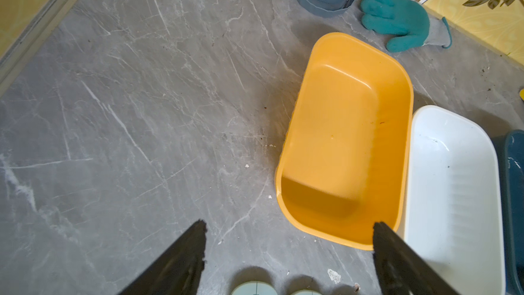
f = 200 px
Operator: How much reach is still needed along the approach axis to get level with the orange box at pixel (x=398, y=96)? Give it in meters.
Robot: 0.226
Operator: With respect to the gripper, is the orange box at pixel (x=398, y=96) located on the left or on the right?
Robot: right
